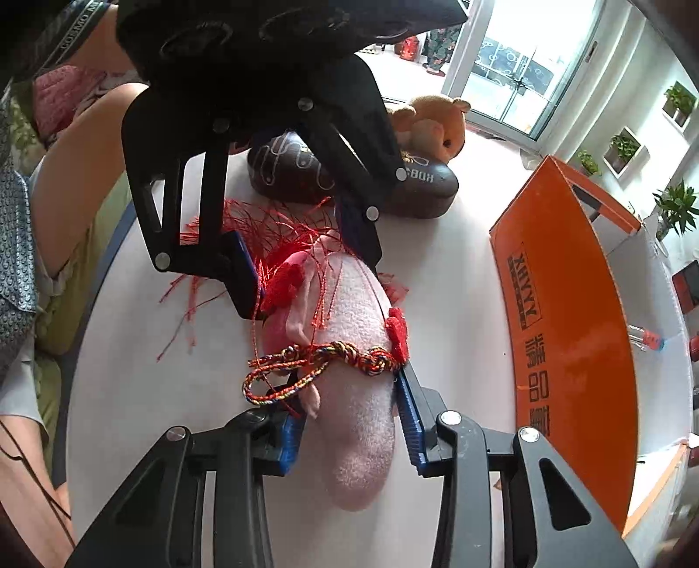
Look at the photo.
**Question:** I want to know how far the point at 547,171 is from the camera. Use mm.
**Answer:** That's 119 millimeters.

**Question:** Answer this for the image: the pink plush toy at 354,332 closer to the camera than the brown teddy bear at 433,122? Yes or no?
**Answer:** Yes

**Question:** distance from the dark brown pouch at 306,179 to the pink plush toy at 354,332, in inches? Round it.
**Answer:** About 4 inches, straight-line.

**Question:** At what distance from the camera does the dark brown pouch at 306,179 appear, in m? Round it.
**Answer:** 0.16 meters, roughly.

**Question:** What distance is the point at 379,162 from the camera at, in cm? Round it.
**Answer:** Estimated at 10 centimeters.

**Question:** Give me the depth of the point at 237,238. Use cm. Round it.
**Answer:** It's roughly 9 centimeters from the lens.

